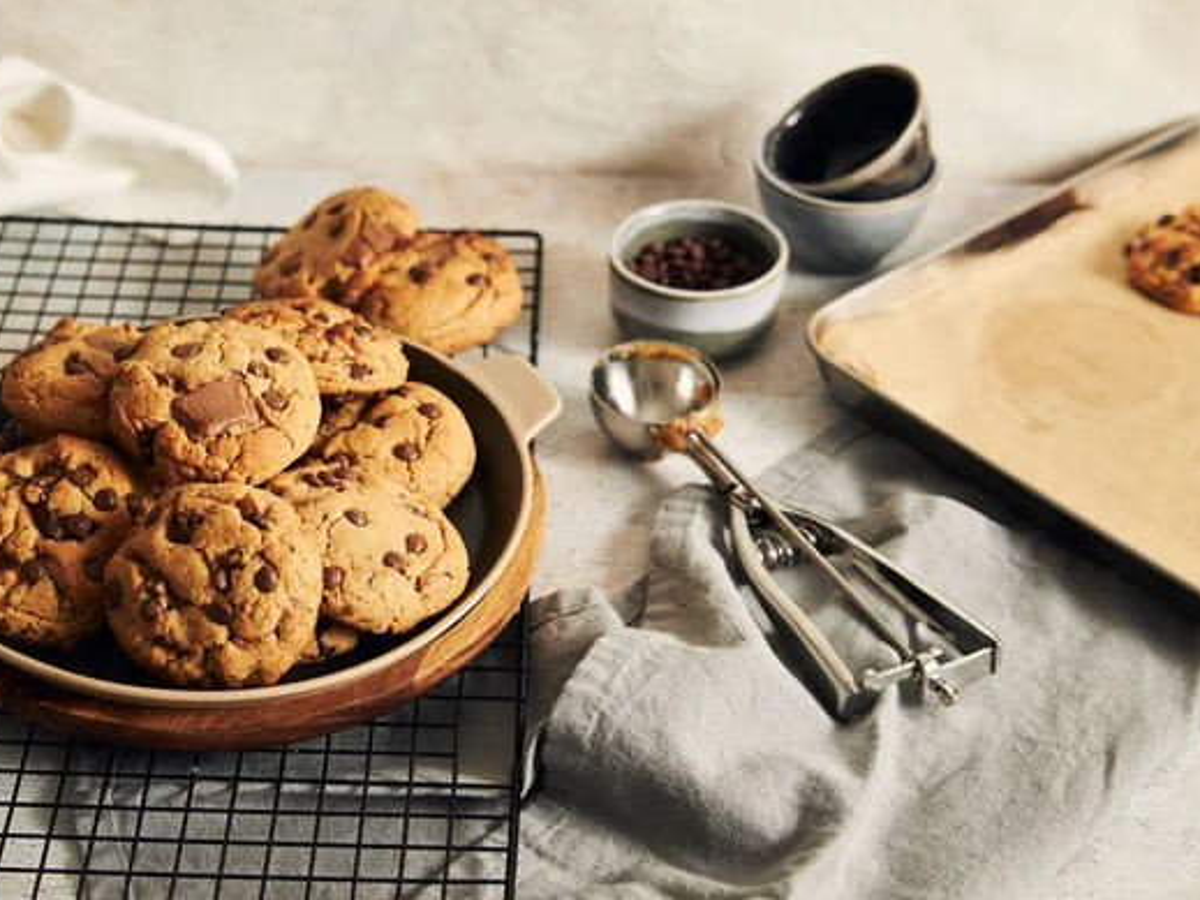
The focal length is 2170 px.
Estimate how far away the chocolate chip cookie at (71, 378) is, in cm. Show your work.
Opposite edges: (4, 407), (143, 330)
True size ~ 6.2 cm
Size in the image = sqrt((143 - 4)**2 + (407 - 330)**2) = 159 px
Depth = focal length * true size / size in the image = 2170 * 6.2 / 159 = 84.6 cm
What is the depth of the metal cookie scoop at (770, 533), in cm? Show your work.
Opposite edges: (594, 363), (948, 704)
True size ~ 20.3 cm
Size in the image = sqrt((948 - 594)**2 + (704 - 363)**2) = 492 px
Depth = focal length * true size / size in the image = 2170 * 20.3 / 492 = 89.5 cm
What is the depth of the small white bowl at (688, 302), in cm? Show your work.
Opposite edges: (609, 280), (787, 280)
True size ~ 8.1 cm
Size in the image = 787 - 609 = 178 px
Depth = focal length * true size / size in the image = 2170 * 8.1 / 178 = 98.7 cm
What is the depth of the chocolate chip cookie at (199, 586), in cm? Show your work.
Opposite edges: (103, 586), (322, 586)
True size ~ 7.9 cm
Size in the image = 322 - 103 = 219 px
Depth = focal length * true size / size in the image = 2170 * 7.9 / 219 = 78.3 cm
